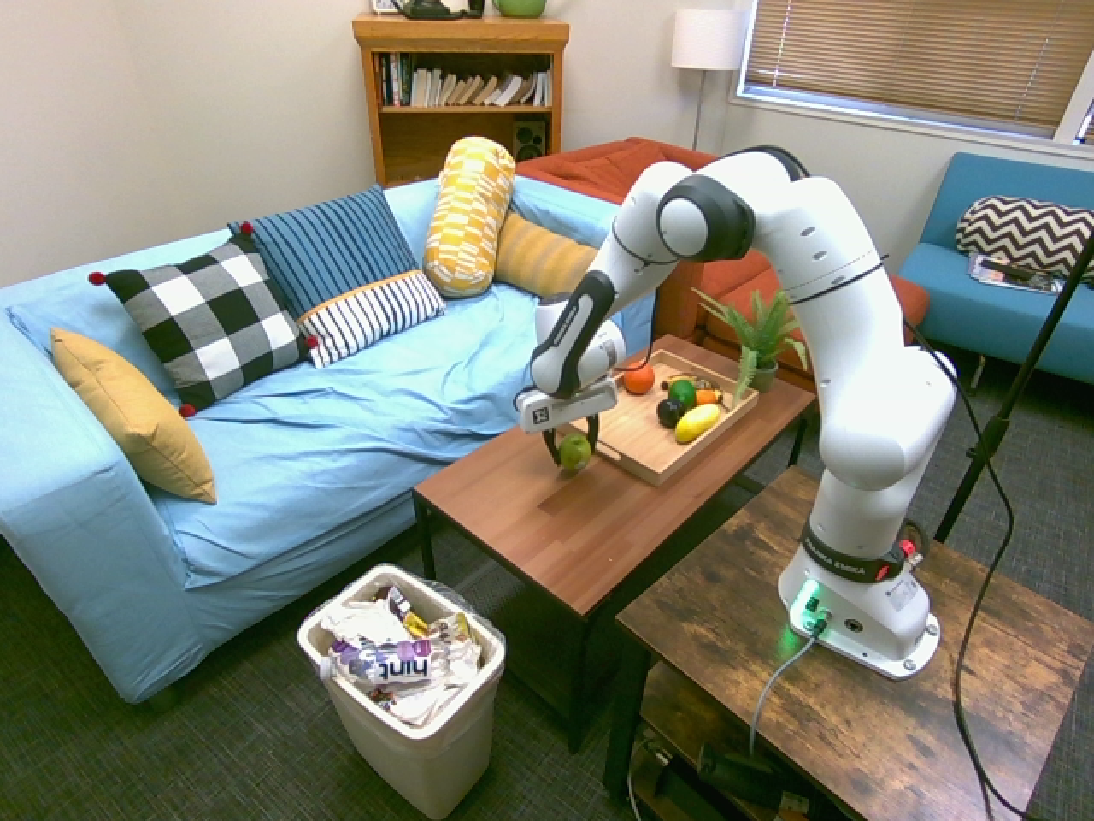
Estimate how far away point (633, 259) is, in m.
0.958
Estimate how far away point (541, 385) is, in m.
1.124
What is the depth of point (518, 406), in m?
1.275
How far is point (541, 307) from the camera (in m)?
1.185
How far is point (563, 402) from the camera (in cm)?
129.2
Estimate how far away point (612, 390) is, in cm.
131.2
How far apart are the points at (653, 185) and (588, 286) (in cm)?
17.0
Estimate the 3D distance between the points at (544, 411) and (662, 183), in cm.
52.0
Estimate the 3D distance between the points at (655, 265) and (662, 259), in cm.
1.4
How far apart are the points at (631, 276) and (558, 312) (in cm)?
22.8
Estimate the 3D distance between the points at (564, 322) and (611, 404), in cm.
32.5
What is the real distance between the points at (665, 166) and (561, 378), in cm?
35.9
